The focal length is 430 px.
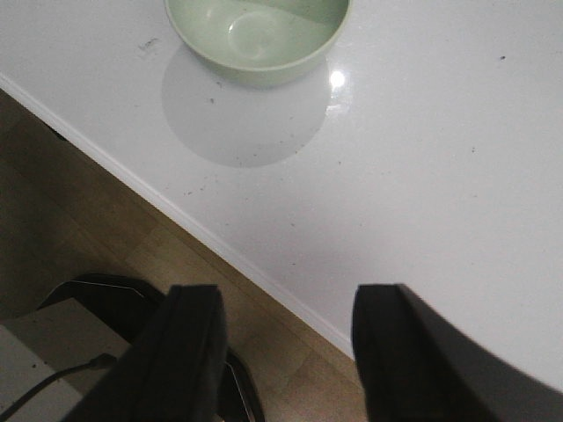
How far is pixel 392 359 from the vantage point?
84 millimetres

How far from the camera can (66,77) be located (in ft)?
1.154

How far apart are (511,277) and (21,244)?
1136 millimetres

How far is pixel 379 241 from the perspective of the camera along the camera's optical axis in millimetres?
317

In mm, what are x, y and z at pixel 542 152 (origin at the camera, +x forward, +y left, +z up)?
(339, -204, 37)

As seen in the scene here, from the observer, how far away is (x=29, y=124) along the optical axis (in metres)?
1.193

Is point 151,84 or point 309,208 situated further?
point 151,84

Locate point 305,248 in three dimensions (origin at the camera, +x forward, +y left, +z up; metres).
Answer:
(0.315, -0.020, -0.035)

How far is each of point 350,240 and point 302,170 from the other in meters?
0.065

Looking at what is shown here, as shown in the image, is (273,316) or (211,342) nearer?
(211,342)

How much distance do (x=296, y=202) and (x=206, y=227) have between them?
70mm

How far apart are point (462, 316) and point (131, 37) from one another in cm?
33.7

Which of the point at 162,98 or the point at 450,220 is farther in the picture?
the point at 162,98

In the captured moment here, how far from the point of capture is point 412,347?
8.7cm

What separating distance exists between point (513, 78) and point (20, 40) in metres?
0.407

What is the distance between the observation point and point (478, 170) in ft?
1.095

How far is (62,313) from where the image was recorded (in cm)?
79.9

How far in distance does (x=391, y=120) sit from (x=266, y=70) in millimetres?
114

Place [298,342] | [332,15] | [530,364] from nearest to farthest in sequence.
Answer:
[530,364] < [332,15] < [298,342]

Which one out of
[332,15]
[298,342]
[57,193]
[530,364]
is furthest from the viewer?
[57,193]

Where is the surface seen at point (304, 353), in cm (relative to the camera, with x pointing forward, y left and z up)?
(103.1, -6.2, -36.3)

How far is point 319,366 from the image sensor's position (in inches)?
40.29

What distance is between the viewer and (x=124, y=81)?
0.352 m
